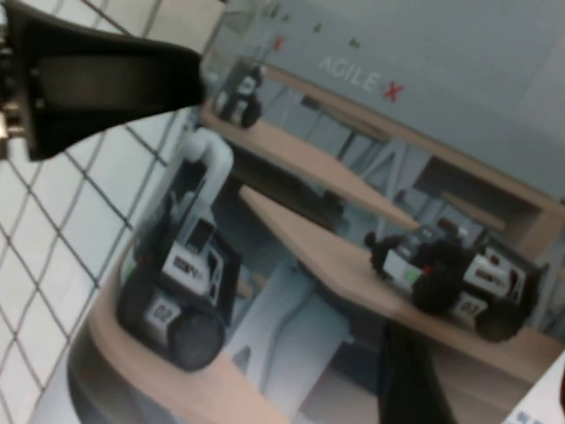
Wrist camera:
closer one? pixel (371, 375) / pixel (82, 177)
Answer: I'd say pixel (371, 375).
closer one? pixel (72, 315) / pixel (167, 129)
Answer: I'd say pixel (167, 129).
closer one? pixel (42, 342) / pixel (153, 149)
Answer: I'd say pixel (153, 149).
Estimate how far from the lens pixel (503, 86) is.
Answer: 162 millimeters from the camera.
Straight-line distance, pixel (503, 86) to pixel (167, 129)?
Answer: Around 158 millimeters.
